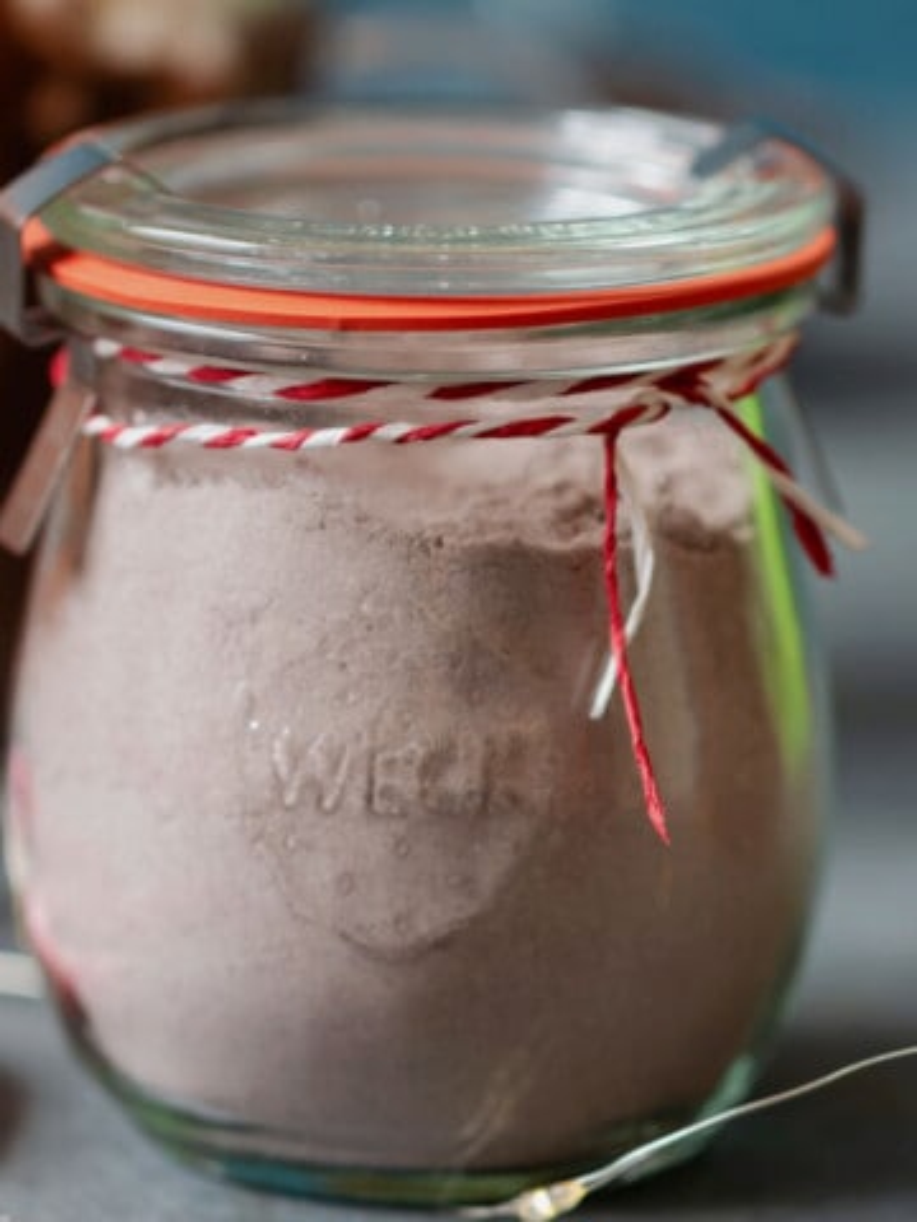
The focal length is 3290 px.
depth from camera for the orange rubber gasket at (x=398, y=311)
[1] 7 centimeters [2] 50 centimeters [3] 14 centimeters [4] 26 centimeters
[4] 26 centimeters
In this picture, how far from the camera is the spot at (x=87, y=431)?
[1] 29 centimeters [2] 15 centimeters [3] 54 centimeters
[1] 29 centimeters
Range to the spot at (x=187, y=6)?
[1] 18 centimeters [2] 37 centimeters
[2] 37 centimeters
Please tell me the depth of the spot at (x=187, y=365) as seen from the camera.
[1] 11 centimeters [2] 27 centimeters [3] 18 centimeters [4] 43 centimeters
[2] 27 centimeters
